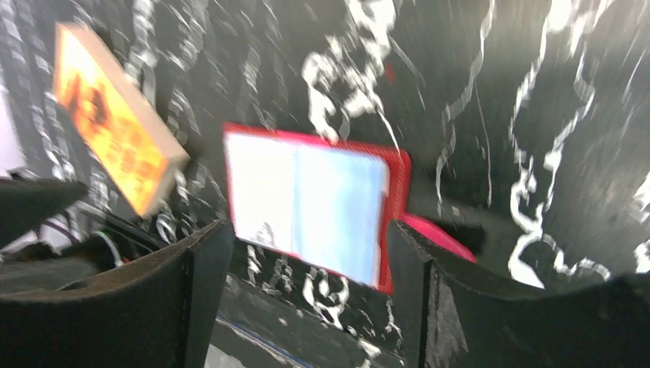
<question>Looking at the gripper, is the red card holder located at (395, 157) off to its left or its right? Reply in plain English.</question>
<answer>Relative to the gripper, the red card holder located at (395, 157) is on the right.</answer>
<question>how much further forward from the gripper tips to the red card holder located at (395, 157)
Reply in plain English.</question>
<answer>Looking down the gripper's axis, the fingertips are behind the red card holder located at (395, 157) by 6.7 cm.</answer>
